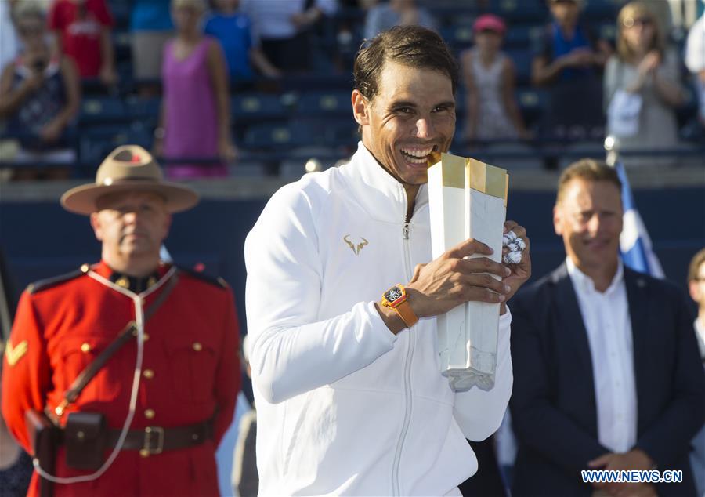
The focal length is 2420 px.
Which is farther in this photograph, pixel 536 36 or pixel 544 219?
pixel 536 36

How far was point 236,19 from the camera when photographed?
18.7 m

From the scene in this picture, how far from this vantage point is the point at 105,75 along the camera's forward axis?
63.6ft

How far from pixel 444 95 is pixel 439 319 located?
2.12 ft

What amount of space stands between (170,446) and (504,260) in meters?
4.01

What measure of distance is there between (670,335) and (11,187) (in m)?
7.60

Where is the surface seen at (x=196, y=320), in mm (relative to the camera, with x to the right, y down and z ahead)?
(-646, 296, 10008)

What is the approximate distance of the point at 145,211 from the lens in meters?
10.4

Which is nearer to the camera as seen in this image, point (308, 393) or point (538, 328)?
point (308, 393)

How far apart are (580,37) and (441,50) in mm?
12977

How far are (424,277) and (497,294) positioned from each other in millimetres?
173

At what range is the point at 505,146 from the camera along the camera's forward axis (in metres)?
18.0

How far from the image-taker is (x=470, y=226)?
5453mm

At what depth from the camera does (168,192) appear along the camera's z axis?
35.1 ft

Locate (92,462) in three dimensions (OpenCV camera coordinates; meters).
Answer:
(-0.99, 0.81, 9.23)

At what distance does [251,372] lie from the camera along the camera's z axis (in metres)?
5.65

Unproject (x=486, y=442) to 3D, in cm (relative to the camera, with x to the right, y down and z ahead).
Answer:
(53, 77, 960)

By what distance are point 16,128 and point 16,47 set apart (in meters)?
0.98

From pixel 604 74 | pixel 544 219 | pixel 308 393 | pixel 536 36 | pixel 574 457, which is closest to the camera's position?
pixel 308 393

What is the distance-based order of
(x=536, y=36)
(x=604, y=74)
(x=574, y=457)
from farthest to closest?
1. (x=536, y=36)
2. (x=604, y=74)
3. (x=574, y=457)

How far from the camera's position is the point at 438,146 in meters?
5.89

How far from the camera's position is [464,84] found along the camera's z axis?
779 inches

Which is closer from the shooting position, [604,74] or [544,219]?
[544,219]
